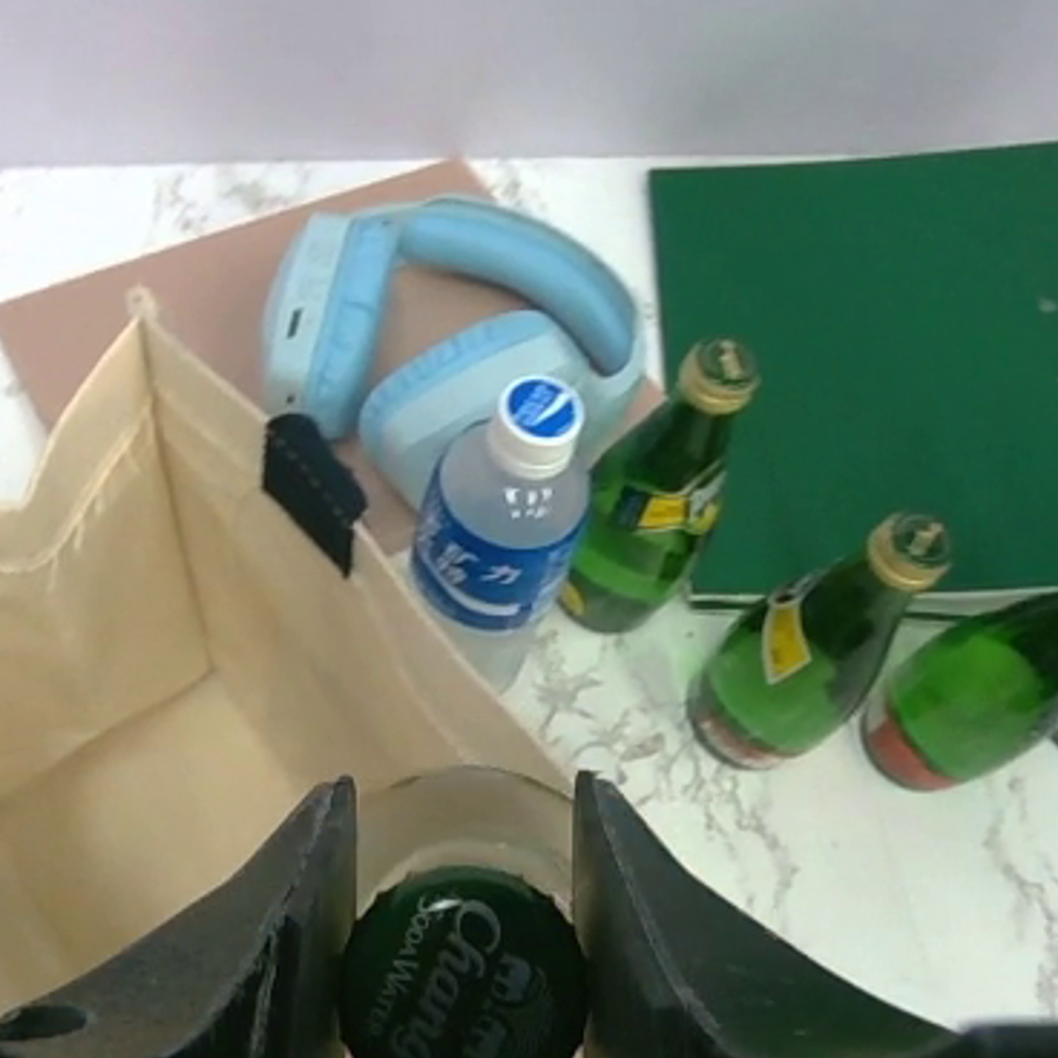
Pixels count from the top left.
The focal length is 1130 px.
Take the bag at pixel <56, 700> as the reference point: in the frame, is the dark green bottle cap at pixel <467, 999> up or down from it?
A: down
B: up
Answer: A
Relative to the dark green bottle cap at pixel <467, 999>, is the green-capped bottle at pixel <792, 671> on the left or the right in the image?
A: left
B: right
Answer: B
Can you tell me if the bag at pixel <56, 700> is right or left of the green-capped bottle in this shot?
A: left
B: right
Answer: A
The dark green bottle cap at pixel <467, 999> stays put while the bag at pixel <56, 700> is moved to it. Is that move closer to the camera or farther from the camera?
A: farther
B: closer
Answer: B
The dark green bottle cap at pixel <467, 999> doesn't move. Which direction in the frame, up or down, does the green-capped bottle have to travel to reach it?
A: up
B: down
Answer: B
